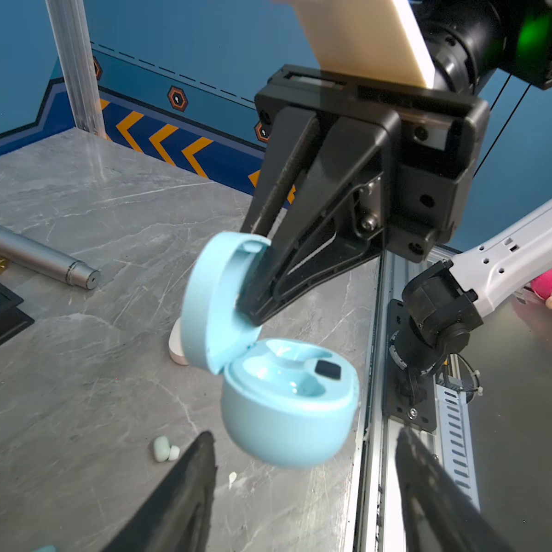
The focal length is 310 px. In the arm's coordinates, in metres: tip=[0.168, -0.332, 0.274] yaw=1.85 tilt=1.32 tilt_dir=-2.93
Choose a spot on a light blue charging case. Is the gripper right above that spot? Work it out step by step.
Light blue charging case: at (269, 415)
Going straight down, the gripper lands at: (303, 449)
Error right in the picture ≈ -0.014 m
Error up in the picture ≈ -0.002 m
Picture right, in the arm's axes = (cos(yaw), sin(yaw)) = (cos(1.85), sin(1.85)) = (-0.276, 0.961)
Picture up, in the arm's axes = (-sin(yaw), cos(yaw)) = (-0.961, -0.276)
Move = error right × picture right + error up × picture up = -0.014 × (-0.276, 0.961) + (-0.002) × (-0.961, -0.276) = (0.006, -0.013) m
Target = tip + move = (0.168, -0.332) + (0.006, -0.013) = (0.174, -0.345) m
Length of the move = √(0.006² + (-0.013)²) = 0.014 m
Lined up (within 0.02 m)? 0.014 < 0.02, so yes
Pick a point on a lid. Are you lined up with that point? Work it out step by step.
Lid: at (211, 278)
Going straight down, the gripper lands at: (303, 449)
Error right in the picture ≈ -0.035 m
Error up in the picture ≈ 0.024 m
Picture right, in the arm's axes = (cos(yaw), sin(yaw)) = (cos(1.85), sin(1.85)) = (-0.276, 0.961)
Picture up, in the arm's axes = (-sin(yaw), cos(yaw)) = (-0.961, -0.276)
Move = error right × picture right + error up × picture up = -0.035 × (-0.276, 0.961) + 0.024 × (-0.961, -0.276) = (-0.013, -0.040) m
Target = tip + move = (0.168, -0.332) + (-0.013, -0.040) = (0.155, -0.372) m
Length of the move = √((-0.013)² + (-0.040)²) = 0.042 m
Lined up (within 0.02 m)? 0.042 ≥ 0.02, so no
